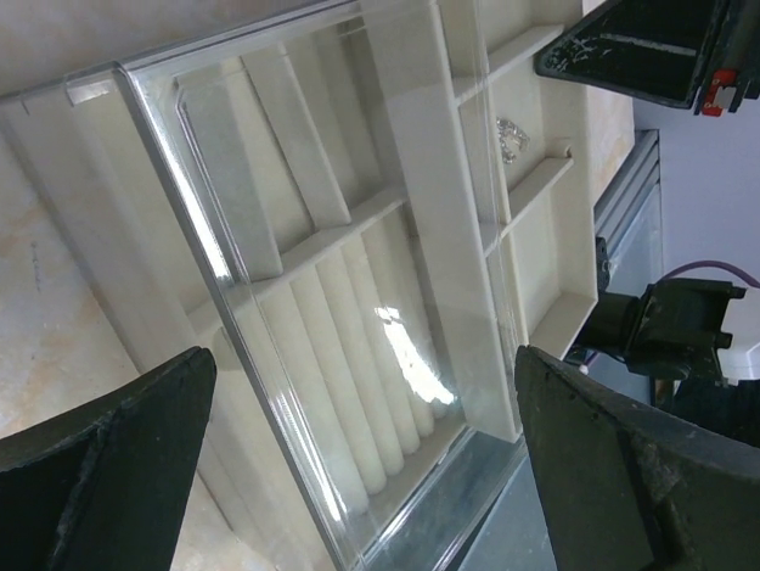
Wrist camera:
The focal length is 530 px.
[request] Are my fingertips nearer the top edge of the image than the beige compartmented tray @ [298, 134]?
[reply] no
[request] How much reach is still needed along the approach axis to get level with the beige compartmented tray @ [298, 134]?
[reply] 11.9 centimeters
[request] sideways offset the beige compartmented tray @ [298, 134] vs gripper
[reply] 2.8 centimeters to the left
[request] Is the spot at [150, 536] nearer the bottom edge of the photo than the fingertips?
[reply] yes
